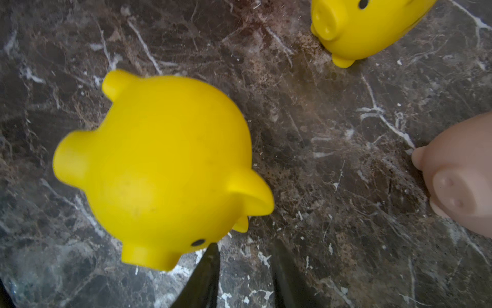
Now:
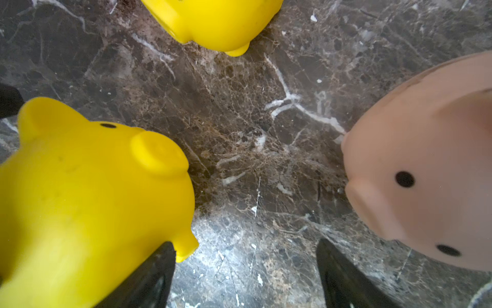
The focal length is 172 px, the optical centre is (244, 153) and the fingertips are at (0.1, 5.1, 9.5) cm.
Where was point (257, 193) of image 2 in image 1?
[340, 173]
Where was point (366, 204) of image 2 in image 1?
[463, 181]
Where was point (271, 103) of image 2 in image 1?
[361, 108]
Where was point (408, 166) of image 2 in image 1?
out of view
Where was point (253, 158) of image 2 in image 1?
[342, 144]
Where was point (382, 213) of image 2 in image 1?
[478, 190]
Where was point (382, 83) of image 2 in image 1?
[444, 122]
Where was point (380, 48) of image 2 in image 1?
[444, 97]
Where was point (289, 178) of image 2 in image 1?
[368, 168]
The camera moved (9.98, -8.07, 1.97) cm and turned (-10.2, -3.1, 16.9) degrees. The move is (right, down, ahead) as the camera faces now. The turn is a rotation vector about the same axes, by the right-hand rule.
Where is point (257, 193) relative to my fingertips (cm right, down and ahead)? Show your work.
In image 1: (340, 173)
Lens distortion: small
Without the rotation = (340, 173) rotated by (10.2, 3.1, -16.9) degrees = (351, 111)
Parallax in x = 351 - 257 = 94 px
Pixels from centre = 351 - 244 = 107 px
Depth = (focal length × move right - pixels from centre × move ahead) / parallax = (172 × 9.98 - 107 × 1.97) / 94 = (1716.56 - 210.79) / 94 = 1505.77 / 94 = 16.0 cm
Right of the camera ≈ 1.2 cm
Down from the camera ≈ 3.5 cm
From the fingertips = (right, down, depth) - fingertips = (1.2, 3.5, 16.0) - (0.1, 5.1, 9.5) = (1.1, -1.6, 6.5) cm
Between the fingers? no
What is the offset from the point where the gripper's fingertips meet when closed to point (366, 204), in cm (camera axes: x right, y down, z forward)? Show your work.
In image 1: (463, 181)
Lens distortion: small
Without the rotation = (463, 181) rotated by (10.2, 3.1, -16.9) degrees = (488, 79)
Parallax in y = 79 - 204 = -125 px
Pixels from centre = 79 - 153 = -74 px
Depth = (focal length × move down - pixels from centre × move ahead) / parallax = (172 × (-8.07) - (-74) × 1.97) / (-125) = (-1388.04 - (-145.78)) / (-125) = -1242.26 / (-125) = 9.9 cm
Right of the camera = (x - centre x) × depth / focal length = (366 - 244) × 9.9 / 172 = 7.0 cm
Down from the camera = (y - centre y) × depth / focal length = (204 - 153) × 9.9 / 172 = 2.9 cm
From the fingertips = (right, down, depth) - fingertips = (7.0, 2.9, 9.9) - (0.1, 5.1, 9.5) = (6.9, -2.2, 0.4) cm
Between the fingers? no
